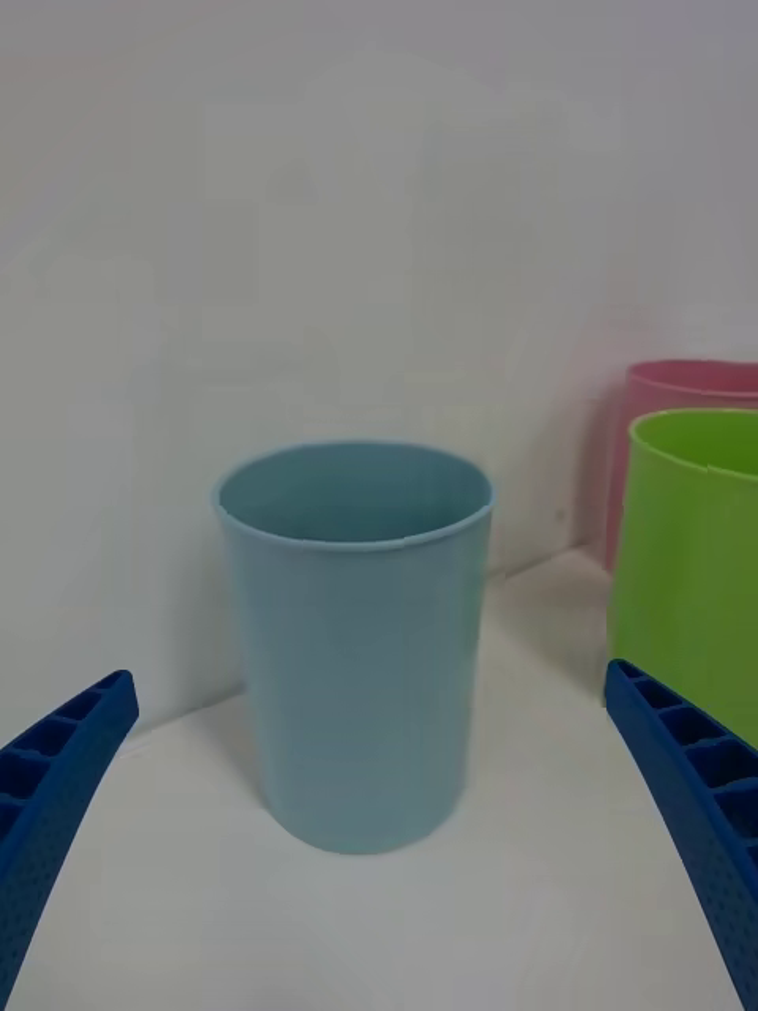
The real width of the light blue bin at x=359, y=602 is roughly 14 cm.
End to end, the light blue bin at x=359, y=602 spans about 27 cm.
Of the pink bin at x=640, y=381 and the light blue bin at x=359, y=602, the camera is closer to the light blue bin.
